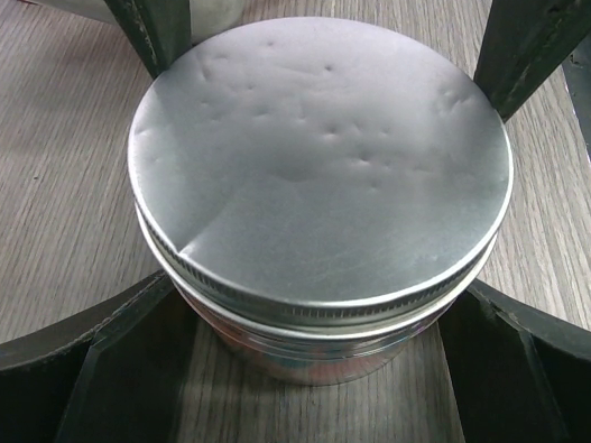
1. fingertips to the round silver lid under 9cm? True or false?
True
